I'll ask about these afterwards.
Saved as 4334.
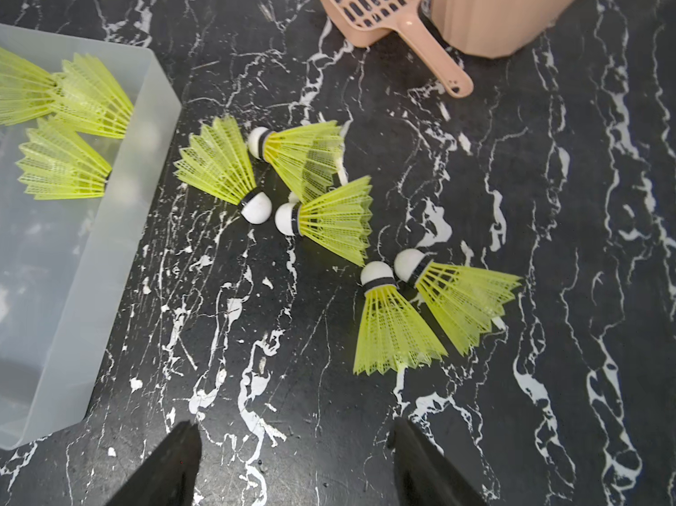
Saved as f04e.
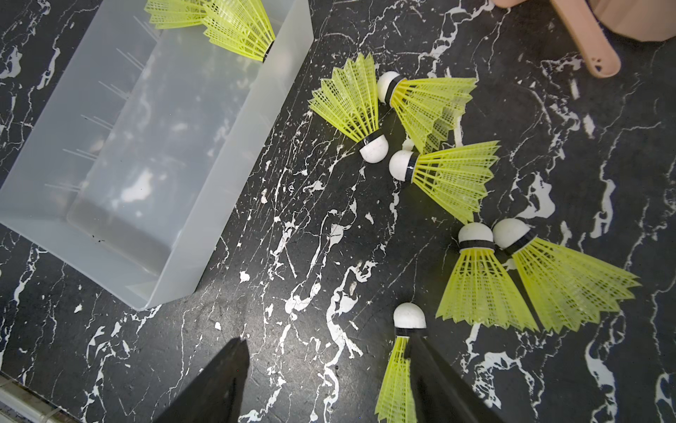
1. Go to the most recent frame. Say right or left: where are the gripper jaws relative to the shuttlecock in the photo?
Left.
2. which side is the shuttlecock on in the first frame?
Left.
